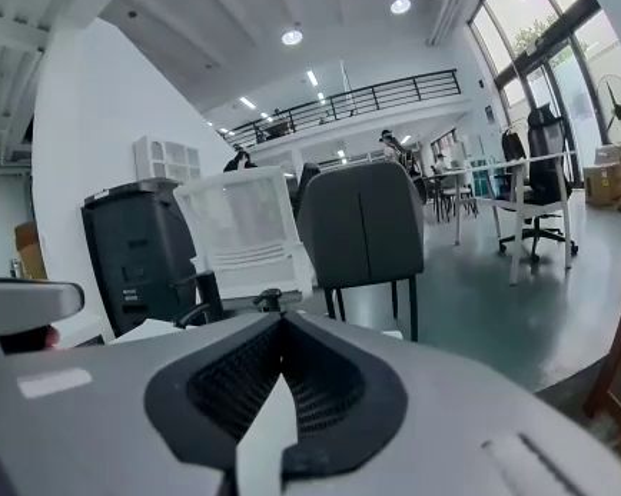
2 m: is the point at (108, 306) farther than that from the camera? (Y/N) Answer: N.
Give me the depth of the point at (427, 283). In m, please. Answer: 1.55 m.
Give me the range from the camera to the point at (232, 37). In m, please. Answer: 3.72 m.
Now find how far the point at (429, 103) is from the point at (108, 306). In m, please. Answer: 6.75 m.
Which is the more distant of the point at (368, 66) and the point at (155, 199)? Answer: The point at (368, 66).
what is distance of the point at (132, 272) to the camera
In m, please. Answer: 0.95 m.
what depth is the point at (429, 103) at
In m, please. Answer: 4.37 m.
Let me check the distance from the point at (155, 199) to the point at (427, 283). In m, please. Answer: 1.86 m.
